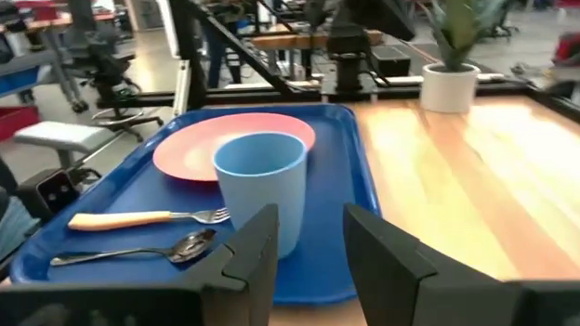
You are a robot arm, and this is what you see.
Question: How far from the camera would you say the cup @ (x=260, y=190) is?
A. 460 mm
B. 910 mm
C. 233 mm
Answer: C.

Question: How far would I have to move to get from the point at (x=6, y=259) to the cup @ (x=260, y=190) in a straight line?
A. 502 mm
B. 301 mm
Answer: B.

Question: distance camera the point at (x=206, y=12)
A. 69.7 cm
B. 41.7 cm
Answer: A.

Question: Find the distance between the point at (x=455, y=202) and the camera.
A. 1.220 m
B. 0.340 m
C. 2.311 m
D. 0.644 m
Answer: B.

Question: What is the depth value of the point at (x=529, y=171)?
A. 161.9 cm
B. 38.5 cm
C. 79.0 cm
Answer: B.

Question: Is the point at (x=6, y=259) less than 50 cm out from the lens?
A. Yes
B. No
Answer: A.

